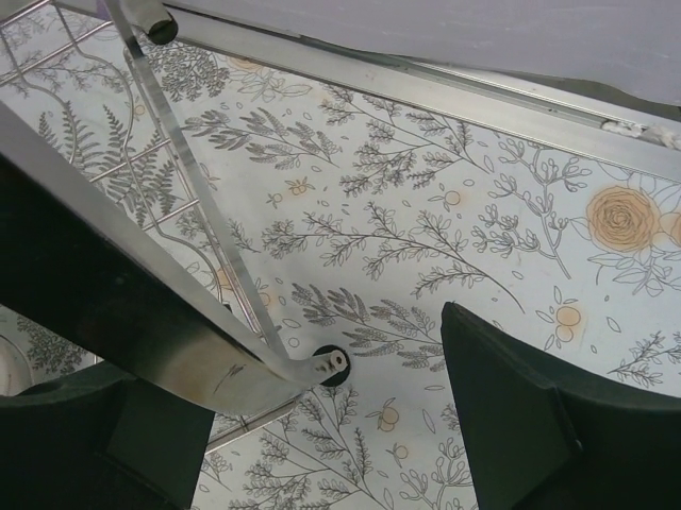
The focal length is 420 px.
Question: Is point column 593, row 20 nearer the camera than point column 508, row 427, or is it the reverse?
Answer: It looks like point column 508, row 427 is nearer.

Question: Can you tell me which is farther away, point column 155, row 440 or point column 484, row 329?
Answer: Point column 484, row 329, it's more distant.

Question: How far is point column 358, row 480 from where the picture was taken?
Answer: 23.2 cm.

Question: Quick one: depth of point column 583, row 167?
Answer: About 24.6 cm.

